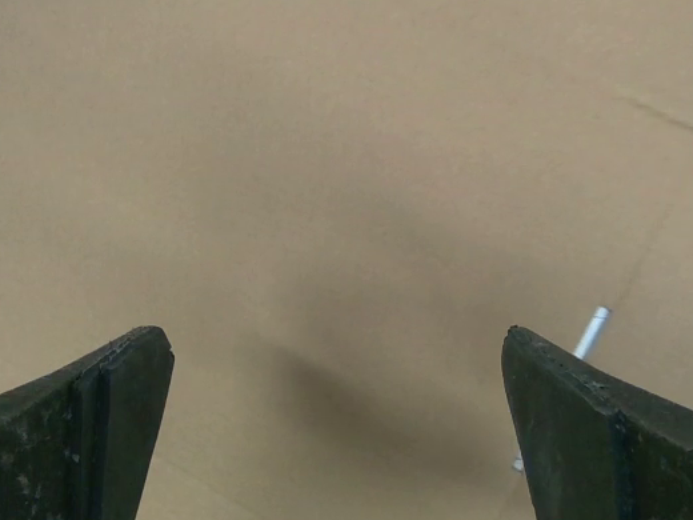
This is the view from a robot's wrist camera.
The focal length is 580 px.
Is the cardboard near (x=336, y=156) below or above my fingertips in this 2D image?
The cardboard near (x=336, y=156) appears above the fingertips in the 2D image.
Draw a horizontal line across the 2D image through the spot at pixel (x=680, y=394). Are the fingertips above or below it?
The fingertips appear above the spot at pixel (x=680, y=394) in the 2D image.
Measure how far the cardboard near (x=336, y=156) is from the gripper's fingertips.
73 millimeters away.
